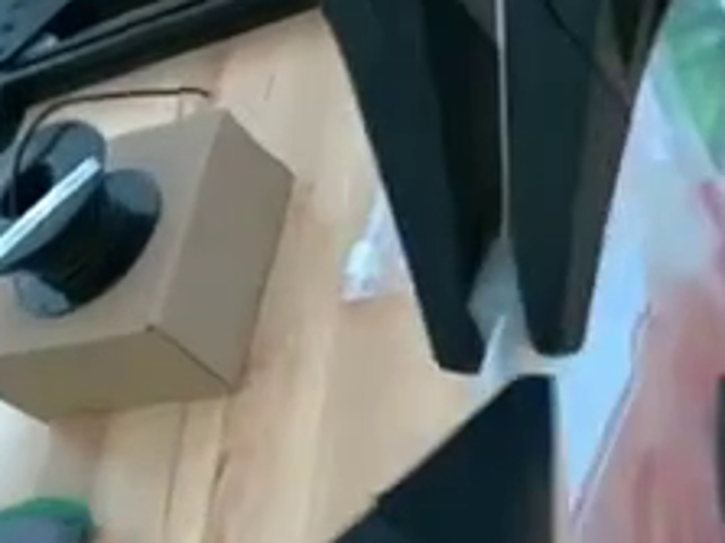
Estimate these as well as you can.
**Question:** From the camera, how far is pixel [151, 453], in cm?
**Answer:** 42.8 cm.

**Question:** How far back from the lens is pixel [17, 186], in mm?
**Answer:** 420 mm.

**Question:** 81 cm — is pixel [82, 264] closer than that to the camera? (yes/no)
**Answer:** Yes.

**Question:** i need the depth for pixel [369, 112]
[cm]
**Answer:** 13.1 cm.

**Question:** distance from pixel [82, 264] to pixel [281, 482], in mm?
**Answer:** 109 mm.

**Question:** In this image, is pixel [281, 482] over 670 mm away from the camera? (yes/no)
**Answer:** No.

